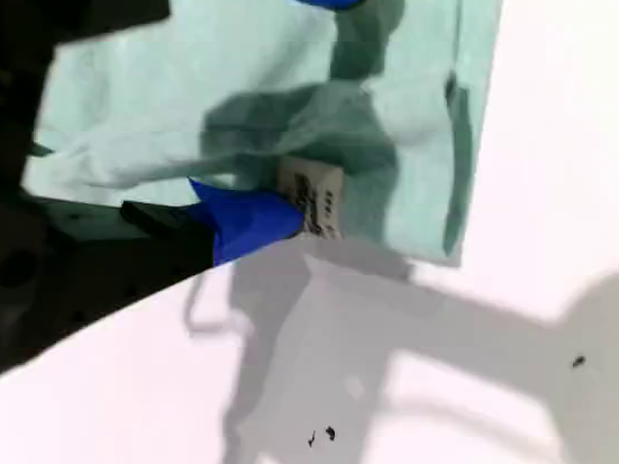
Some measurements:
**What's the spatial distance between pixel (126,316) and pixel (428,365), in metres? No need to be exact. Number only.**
0.12

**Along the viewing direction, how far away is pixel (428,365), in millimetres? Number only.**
102

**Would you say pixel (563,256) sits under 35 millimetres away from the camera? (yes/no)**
No.

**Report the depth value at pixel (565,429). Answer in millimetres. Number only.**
87

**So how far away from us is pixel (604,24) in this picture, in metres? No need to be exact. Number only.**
0.07

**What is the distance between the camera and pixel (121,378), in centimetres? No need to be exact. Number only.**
19

